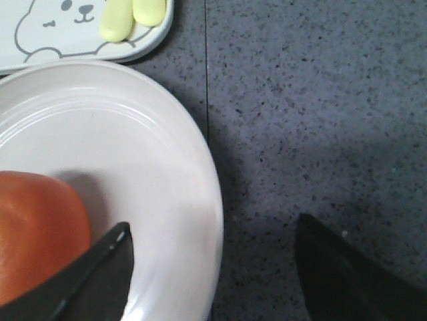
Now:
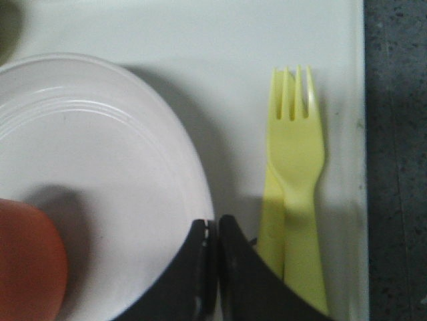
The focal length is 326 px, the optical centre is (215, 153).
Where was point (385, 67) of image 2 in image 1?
out of view
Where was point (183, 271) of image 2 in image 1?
on the gripper
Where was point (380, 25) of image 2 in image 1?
out of view
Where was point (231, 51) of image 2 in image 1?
out of view
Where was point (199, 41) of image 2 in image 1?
out of view
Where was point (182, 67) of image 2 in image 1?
out of view
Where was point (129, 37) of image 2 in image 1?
out of view
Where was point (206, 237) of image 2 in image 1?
on the gripper
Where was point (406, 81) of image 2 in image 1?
out of view
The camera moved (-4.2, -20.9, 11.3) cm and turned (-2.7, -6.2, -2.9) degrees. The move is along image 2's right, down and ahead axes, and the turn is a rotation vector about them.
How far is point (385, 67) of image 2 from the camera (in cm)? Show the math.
Same point in image 1: out of view, so can't triangulate
Estimated depth: about 14.4 cm
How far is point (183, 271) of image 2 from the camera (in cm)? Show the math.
Same point in image 1: it moves with the camera, so can't triangulate
Estimated depth: about 8.0 cm
